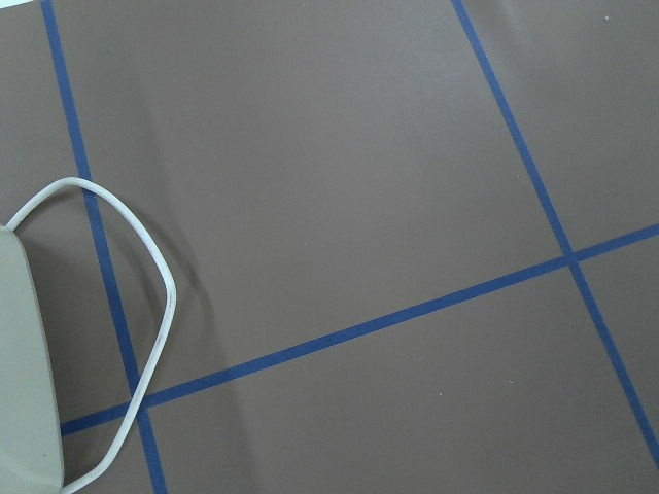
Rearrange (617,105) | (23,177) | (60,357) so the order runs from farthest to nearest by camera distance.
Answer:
1. (617,105)
2. (23,177)
3. (60,357)

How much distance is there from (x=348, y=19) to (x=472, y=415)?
1.300ft

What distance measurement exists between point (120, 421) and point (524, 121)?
0.46 m

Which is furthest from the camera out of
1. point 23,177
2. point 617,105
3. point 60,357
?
point 617,105

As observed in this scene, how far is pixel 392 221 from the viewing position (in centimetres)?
44.0

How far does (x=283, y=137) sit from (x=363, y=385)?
23.7 cm

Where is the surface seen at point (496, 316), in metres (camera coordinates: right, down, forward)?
(0.150, 0.060, 0.428)

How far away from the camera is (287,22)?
0.48 metres

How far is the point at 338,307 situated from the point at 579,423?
23.1cm

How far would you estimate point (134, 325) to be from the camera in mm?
403

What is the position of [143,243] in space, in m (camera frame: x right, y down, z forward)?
(-0.163, -0.005, 0.419)

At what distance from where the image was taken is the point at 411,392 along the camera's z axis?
1.337 ft

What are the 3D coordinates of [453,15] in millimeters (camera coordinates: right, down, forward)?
(128, -242, 495)

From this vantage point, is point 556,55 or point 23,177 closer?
point 23,177

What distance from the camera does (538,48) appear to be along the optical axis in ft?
1.62

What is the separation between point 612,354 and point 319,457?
27.5 centimetres

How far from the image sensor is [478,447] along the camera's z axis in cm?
40.1

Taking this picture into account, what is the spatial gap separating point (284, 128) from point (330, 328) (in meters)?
0.19

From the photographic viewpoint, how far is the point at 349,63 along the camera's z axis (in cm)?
47.3

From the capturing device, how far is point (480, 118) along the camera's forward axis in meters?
0.47

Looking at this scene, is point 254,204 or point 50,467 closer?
point 50,467

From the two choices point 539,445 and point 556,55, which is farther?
point 556,55

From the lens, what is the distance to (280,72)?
0.47 meters
